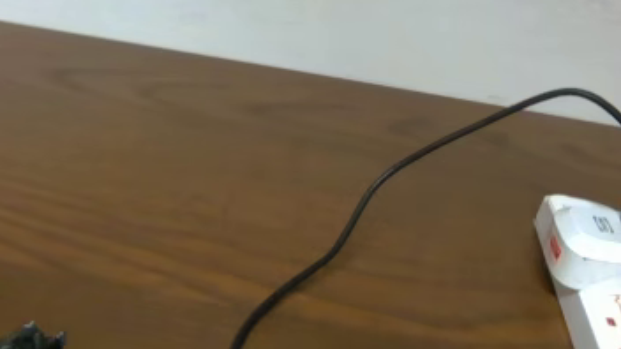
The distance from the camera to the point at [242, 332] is 309 millimeters.
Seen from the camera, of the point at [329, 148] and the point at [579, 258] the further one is the point at [329, 148].
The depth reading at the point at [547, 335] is 329 millimeters.
